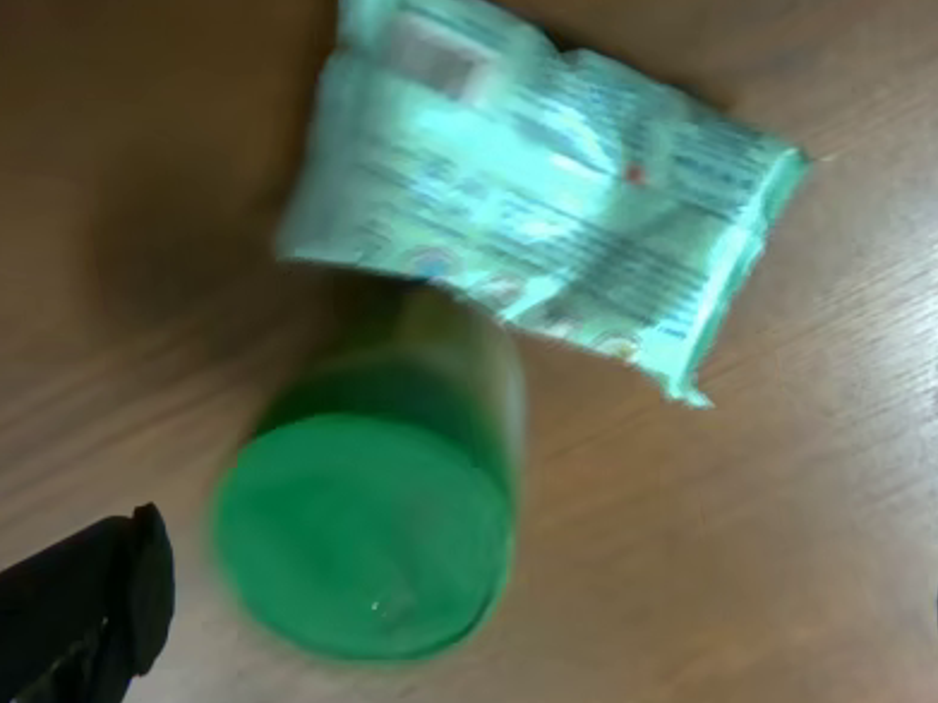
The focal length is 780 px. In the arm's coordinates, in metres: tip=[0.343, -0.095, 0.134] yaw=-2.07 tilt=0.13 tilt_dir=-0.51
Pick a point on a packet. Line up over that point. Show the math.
Packet: at (526, 178)
Where the gripper would land: (539, 292)
Offset right in the image ≈ -0.004 m
Offset up in the image ≈ 0.028 m
Image right, in the arm's axes = (cos(yaw), sin(yaw)) = (cos(-2.07), sin(-2.07)) = (-0.479, -0.878)
Image up, in the arm's axes = (-sin(yaw), cos(yaw)) = (0.878, -0.479)
Move = offset right * image right + offset up * image up = -0.004 * (-0.479, -0.878) + 0.028 * (0.878, -0.479) = (0.027, -0.010) m
New position = tip + move = (0.343, -0.095) + (0.027, -0.010) = (0.370, -0.105) m
Length of the move = sqrt(0.027^2 + (-0.010)^2) = 0.029 m
Lined up before the move (within 0.02 m)? 0.029 >= 0.02, so no
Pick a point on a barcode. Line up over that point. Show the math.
Barcode: at (435, 58)
Where the gripper would land: (539, 292)
Offset right in the image ≈ -0.027 m
Offset up in the image ≈ 0.057 m
Image right, in the arm's axes = (cos(yaw), sin(yaw)) = (cos(-2.07), sin(-2.07)) = (-0.479, -0.878)
Image up, in the arm's axes = (-sin(yaw), cos(yaw)) = (0.878, -0.479)
Move = offset right * image right + offset up * image up = -0.027 * (-0.479, -0.878) + 0.057 * (0.878, -0.479) = (0.063, -0.004) m
New position = tip + move = (0.343, -0.095) + (0.063, -0.004) = (0.406, -0.099) m
Length of the move = sqrt(0.063^2 + (-0.004)^2) = 0.063 m
Lined up before the move (within 0.02 m)? 0.063 >= 0.02, so no
